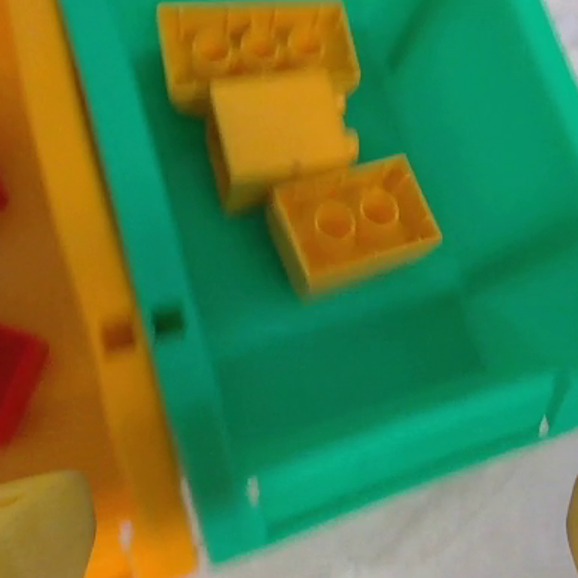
- side shift to align with the orange bin located at (x=52, y=148): 5.6 centimetres left
- the green bin located at (x=410, y=431) side-to-side offset: 2.1 centimetres right
- end effector to the green bin located at (x=410, y=431) axial: 5.4 centimetres
- up/down move to align with the orange bin located at (x=52, y=148) (tool frame): 4.5 centimetres up
